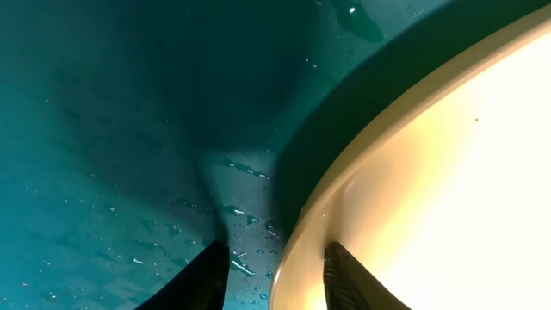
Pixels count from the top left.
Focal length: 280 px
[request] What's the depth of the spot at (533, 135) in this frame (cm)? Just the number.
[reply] 7.3
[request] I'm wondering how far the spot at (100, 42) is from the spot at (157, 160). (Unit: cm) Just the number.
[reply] 3.2
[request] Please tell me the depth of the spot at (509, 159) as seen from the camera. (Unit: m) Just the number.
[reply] 0.077
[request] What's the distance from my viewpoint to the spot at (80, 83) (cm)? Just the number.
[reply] 6.6
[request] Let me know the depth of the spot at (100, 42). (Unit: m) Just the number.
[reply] 0.061
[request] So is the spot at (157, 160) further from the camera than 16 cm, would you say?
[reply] No
